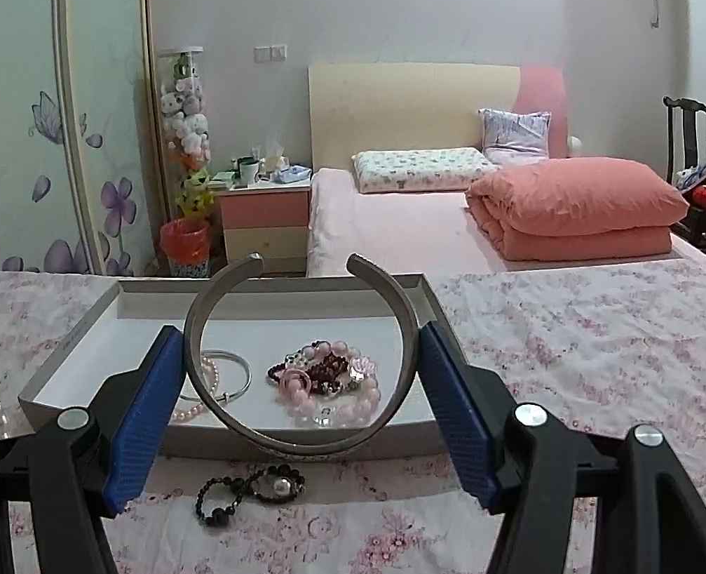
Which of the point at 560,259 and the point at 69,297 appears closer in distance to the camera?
the point at 69,297

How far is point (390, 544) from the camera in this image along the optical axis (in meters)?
0.21

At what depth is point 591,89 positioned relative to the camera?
2.17m

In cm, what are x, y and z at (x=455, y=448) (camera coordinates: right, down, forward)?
(2.3, 3.6, 9.1)

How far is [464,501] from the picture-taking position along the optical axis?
0.23 metres

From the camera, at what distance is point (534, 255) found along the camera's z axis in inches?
48.47

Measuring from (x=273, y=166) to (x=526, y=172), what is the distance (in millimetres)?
1302

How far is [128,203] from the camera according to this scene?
6.075 feet

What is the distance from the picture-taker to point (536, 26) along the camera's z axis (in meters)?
2.00

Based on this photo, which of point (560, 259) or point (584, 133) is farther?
point (584, 133)

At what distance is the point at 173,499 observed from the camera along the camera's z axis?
229 millimetres

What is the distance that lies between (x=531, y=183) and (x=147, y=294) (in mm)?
1161

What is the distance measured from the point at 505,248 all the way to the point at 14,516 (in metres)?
1.30

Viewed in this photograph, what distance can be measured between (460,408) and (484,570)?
169 millimetres

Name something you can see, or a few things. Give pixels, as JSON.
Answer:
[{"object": "wide silver open cuff bracelet", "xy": [297, 439]}]

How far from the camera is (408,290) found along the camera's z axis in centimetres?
44.0

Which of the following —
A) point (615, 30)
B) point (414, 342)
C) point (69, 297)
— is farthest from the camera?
point (615, 30)

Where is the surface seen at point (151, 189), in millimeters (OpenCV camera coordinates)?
(-1093, -510, 2133)
